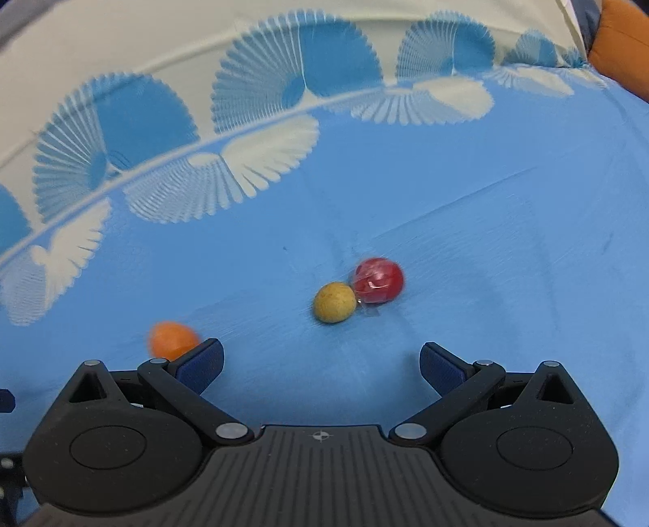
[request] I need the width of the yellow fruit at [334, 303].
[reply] Maybe 0.027 m.
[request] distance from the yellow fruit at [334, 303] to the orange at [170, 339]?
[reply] The distance is about 0.103 m.
